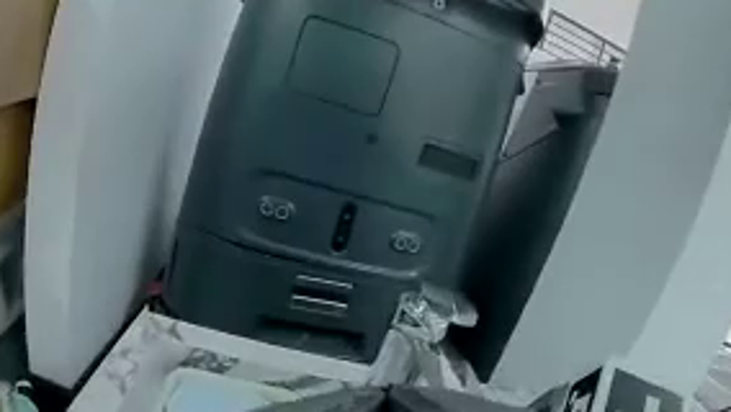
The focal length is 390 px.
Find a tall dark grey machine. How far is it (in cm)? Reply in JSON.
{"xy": [366, 137], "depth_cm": 61.6}
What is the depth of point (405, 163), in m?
0.64
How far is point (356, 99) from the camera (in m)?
0.60
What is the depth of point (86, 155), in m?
0.50
